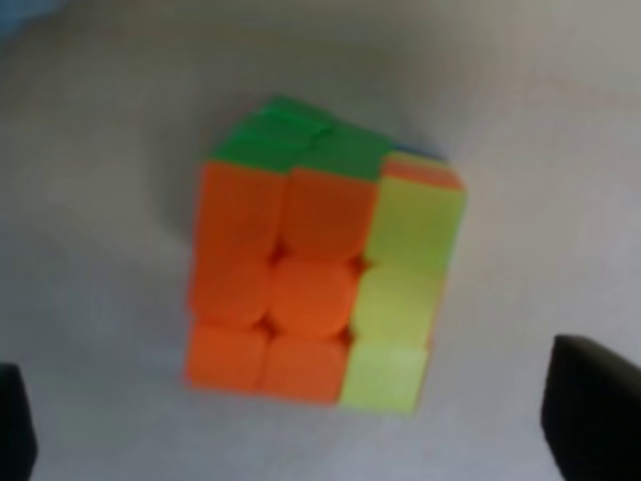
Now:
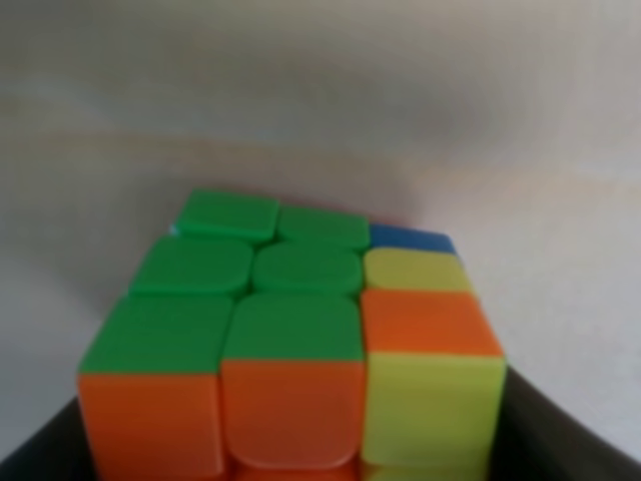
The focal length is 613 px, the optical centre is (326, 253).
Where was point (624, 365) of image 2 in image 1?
[614, 264]
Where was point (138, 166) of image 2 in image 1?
[212, 52]
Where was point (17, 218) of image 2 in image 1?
[107, 92]
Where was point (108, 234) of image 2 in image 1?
[181, 112]
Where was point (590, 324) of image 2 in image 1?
[587, 223]
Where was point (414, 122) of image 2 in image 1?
[447, 26]
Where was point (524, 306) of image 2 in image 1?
[530, 203]
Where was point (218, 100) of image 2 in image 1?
out of view
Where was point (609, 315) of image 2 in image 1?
[604, 216]
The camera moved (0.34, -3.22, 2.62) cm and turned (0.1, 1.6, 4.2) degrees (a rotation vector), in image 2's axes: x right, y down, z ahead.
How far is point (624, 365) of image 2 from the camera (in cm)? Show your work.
Match in image 1: (614, 264)
Lens distortion: small
With the camera's turn undone = (614, 264) rotated by (-0.1, -1.6, -4.2) degrees = (593, 245)
Shift in y = 245 - 365 = -120 px
Pixels from centre = 245 - 253 = -8 px
Depth = (focal length * move down - pixels from centre * move ahead) / shift = (613 * (-3.22) - (-8) * 2.62) / (-120) = (-1973.86 - (-20.96)) / (-120) = -1952.9 / (-120) = 16.3 cm
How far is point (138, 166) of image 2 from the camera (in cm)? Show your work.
Match in image 1: (212, 52)
Lens distortion: small
With the camera's turn undone = (212, 52) rotated by (-0.1, -1.6, -4.2) degrees = (180, 62)
Shift in y = 62 - 166 = -104 px
Pixels from centre = 62 - 253 = -191 px
Depth = (focal length * move down - pixels from centre * move ahead) / shift = (613 * (-3.22) - (-191) * 2.62) / (-104) = (-1973.86 - (-500.42)) / (-104) = -1473.44 / (-104) = 14.2 cm
